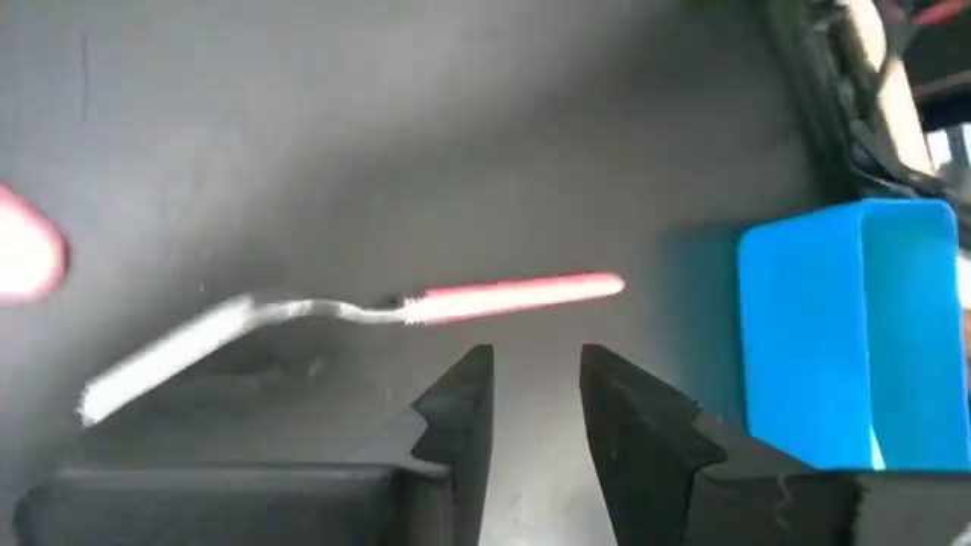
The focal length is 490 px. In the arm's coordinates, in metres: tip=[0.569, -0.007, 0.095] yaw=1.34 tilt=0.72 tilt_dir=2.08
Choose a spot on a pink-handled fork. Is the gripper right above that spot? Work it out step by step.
Pink-handled fork: pixel (411, 308)
Where the gripper would land: (393, 352)
Offset right in the image ~ 0.007 m
Offset up in the image ~ 0.016 m
Image right, in the arm's axes = (cos(yaw), sin(yaw)) = (cos(1.34), sin(1.34)) = (0.229, 0.973)
Image up, in the arm's axes = (-sin(yaw), cos(yaw)) = (-0.973, 0.229)
Move = offset right * image right + offset up * image up = 0.007 * (0.229, 0.973) + 0.016 * (-0.973, 0.229) = (-0.014, 0.010) m
Goal = tip + move = (0.569, -0.007) + (-0.014, 0.010) = (0.555, 0.003) m
Distance to move = sqrt((-0.014)**2 + 0.010**2) = 0.017 m
Lined up (within 0.02 m)? 0.017 < 0.02, so yes
